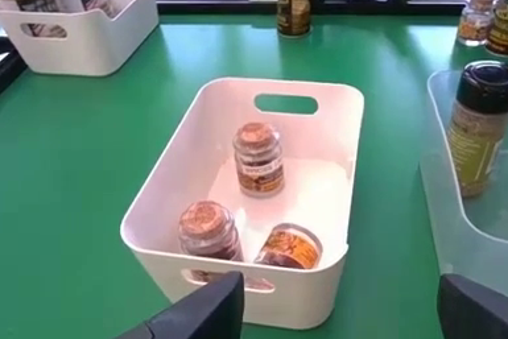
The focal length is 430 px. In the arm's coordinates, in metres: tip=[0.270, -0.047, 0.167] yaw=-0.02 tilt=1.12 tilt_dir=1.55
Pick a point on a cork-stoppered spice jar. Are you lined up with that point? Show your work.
Cork-stoppered spice jar: at (209, 238)
Spot straight below the gripper: below the image
Error right in the image ≈ -0.069 m
Error up in the image ≈ 0.125 m
Image right, in the arm's axes = (cos(yaw), sin(yaw)) = (cos(-0.02), sin(-0.02)) = (1.000, -0.020)
Image up, in the arm's axes = (-sin(yaw), cos(yaw)) = (0.020, 1.000)
Move = error right · image right + error up · image up = -0.069 · (1.000, -0.020) + 0.125 · (0.020, 1.000) = (-0.067, 0.126) m
Target = tip + move = (0.270, -0.047) + (-0.067, 0.126) = (0.203, 0.079) m
Length of the move = √((-0.067)² + 0.126²) = 0.143 m
Lined up (within 0.02 m)? 0.143 ≥ 0.02, so no
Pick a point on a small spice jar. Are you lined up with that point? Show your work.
Small spice jar: at (259, 164)
Spot straight below the gripper: below the image
Error right in the image ≈ -0.042 m
Error up in the image ≈ 0.218 m
Image right, in the arm's axes = (cos(yaw), sin(yaw)) = (cos(-0.02), sin(-0.02)) = (1.000, -0.020)
Image up, in the arm's axes = (-sin(yaw), cos(yaw)) = (0.020, 1.000)
Move = error right · image right + error up · image up = -0.042 · (1.000, -0.020) + 0.218 · (0.020, 1.000) = (-0.038, 0.219) m
Target = tip + move = (0.270, -0.047) + (-0.038, 0.219) = (0.232, 0.172) m
Length of the move = √((-0.038)² + 0.219²) = 0.222 m
Lined up (within 0.02 m)? 0.222 ≥ 0.02, so no
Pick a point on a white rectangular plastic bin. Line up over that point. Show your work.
White rectangular plastic bin: at (191, 177)
Spot straight below the gripper: below the image
Error right in the image ≈ -0.096 m
Error up in the image ≈ 0.204 m
Image right, in the arm's axes = (cos(yaw), sin(yaw)) = (cos(-0.02), sin(-0.02)) = (1.000, -0.020)
Image up, in the arm's axes = (-sin(yaw), cos(yaw)) = (0.020, 1.000)
Move = error right · image right + error up · image up = -0.096 · (1.000, -0.020) + 0.204 · (0.020, 1.000) = (-0.092, 0.206) m
Target = tip + move = (0.270, -0.047) + (-0.092, 0.206) = (0.178, 0.159) m
Length of the move = √((-0.092)² + 0.206²) = 0.226 m
Already lined up (within 0.02 m)? 0.226 ≥ 0.02, so no
